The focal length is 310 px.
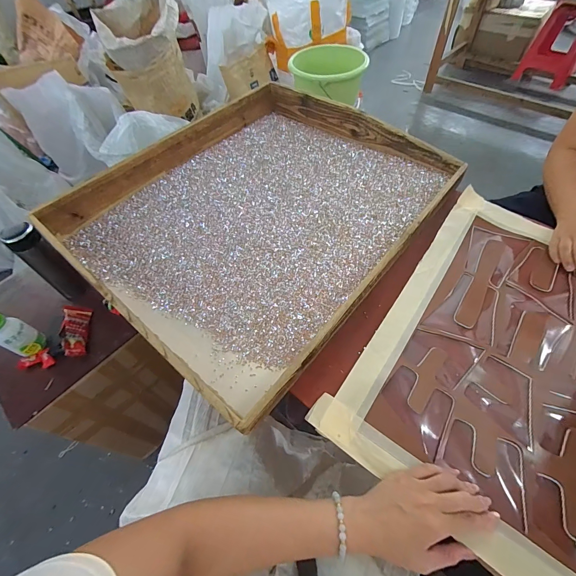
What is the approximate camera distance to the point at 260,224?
0.656 m

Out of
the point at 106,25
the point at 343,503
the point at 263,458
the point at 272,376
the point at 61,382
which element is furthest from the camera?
the point at 106,25

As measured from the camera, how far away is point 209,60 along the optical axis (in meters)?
2.073

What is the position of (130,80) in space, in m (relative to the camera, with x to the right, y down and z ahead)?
(-0.679, -0.897, 1.318)

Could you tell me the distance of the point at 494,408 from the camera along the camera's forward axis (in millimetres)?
434

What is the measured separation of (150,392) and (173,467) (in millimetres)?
439

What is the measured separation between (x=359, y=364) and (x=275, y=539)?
0.248m

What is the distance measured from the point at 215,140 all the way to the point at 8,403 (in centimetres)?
79.5

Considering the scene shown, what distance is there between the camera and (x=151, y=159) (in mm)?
731

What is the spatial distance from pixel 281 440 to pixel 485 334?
475mm

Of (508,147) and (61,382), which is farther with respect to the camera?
(508,147)

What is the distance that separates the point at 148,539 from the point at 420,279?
52.6cm

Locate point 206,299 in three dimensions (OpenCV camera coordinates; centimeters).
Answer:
(-14.8, 2.1, 55.4)

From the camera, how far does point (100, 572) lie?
0.232 meters

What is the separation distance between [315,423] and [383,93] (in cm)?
258.4

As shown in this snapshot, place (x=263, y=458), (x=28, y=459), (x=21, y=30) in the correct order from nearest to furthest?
(x=263, y=458)
(x=28, y=459)
(x=21, y=30)

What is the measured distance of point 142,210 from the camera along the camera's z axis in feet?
2.271

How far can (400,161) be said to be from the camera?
0.738m

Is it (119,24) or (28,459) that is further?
(119,24)

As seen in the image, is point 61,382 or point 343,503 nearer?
point 343,503

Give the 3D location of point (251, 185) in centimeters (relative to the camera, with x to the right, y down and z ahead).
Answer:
(-8.7, -24.3, 72.8)

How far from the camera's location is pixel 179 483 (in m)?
0.465

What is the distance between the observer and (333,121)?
808 millimetres
